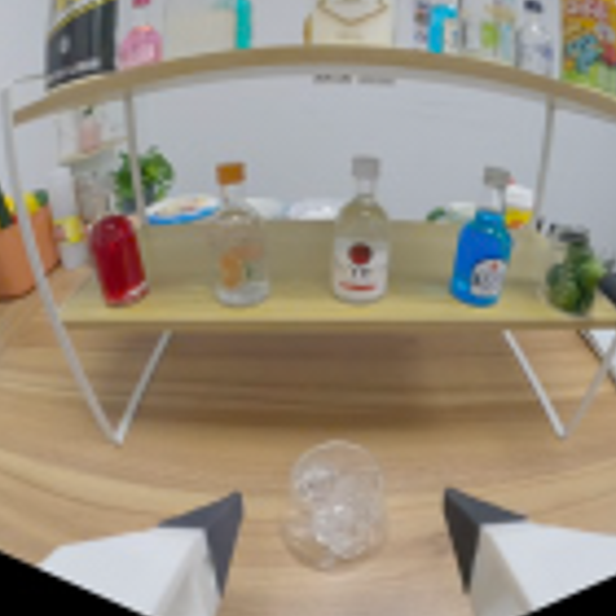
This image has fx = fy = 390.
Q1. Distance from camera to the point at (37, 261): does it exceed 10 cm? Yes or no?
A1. yes

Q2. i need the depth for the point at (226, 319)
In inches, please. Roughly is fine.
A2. 10 in

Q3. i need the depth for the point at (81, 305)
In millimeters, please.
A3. 279 mm

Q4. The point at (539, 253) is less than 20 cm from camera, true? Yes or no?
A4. no

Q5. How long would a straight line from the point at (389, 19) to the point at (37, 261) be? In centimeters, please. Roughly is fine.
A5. 29 cm

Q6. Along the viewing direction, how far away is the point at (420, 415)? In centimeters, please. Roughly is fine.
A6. 38 cm

